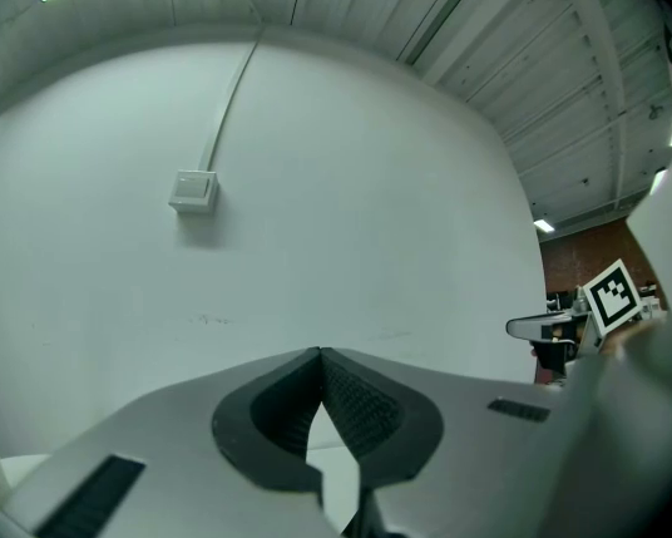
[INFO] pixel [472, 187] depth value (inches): 28.3
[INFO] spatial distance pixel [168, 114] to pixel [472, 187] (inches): 46.5
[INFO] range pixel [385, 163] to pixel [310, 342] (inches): 22.3
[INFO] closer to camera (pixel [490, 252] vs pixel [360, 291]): pixel [360, 291]
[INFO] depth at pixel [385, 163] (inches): 21.6
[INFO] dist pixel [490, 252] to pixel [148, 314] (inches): 44.6
